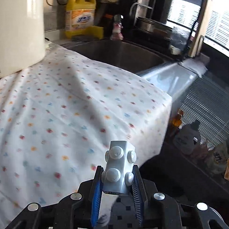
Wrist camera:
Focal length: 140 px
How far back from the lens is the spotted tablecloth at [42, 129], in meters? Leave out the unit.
0.194
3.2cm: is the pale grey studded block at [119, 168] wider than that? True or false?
False
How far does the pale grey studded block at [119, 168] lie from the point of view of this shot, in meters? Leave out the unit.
0.101
